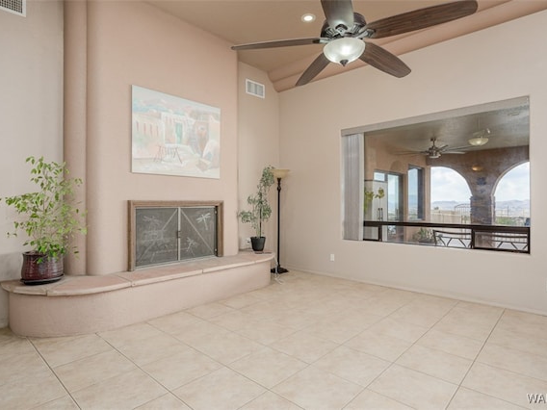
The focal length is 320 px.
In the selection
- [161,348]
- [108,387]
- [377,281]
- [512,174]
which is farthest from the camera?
[377,281]

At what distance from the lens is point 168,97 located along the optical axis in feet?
14.0

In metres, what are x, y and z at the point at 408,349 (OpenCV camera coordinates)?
(1.18, 1.26, 2.78)

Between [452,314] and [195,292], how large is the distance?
3025 millimetres

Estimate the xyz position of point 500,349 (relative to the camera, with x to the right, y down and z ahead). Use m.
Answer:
(1.97, 1.26, 2.77)

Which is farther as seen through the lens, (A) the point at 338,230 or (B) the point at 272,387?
(A) the point at 338,230

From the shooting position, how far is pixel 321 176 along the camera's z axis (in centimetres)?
568

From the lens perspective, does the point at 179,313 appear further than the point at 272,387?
Yes

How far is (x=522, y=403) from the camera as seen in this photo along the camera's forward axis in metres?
2.04

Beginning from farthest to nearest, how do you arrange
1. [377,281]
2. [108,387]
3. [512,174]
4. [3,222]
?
[377,281], [512,174], [3,222], [108,387]

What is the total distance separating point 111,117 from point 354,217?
12.5 feet

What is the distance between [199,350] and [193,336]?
335 millimetres

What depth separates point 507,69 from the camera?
151 inches

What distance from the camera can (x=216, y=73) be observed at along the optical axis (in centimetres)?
485

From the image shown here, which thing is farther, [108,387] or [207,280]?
[207,280]

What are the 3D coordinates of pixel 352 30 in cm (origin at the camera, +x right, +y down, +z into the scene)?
(64, -141, 257)

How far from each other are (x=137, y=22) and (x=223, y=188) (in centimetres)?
242

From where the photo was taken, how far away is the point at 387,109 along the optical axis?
4849mm

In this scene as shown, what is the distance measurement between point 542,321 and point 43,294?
5040 mm

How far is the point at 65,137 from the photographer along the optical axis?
12.0ft

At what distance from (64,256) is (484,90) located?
17.7ft

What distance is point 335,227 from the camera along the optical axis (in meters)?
5.50

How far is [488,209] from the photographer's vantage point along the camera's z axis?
4.18 m
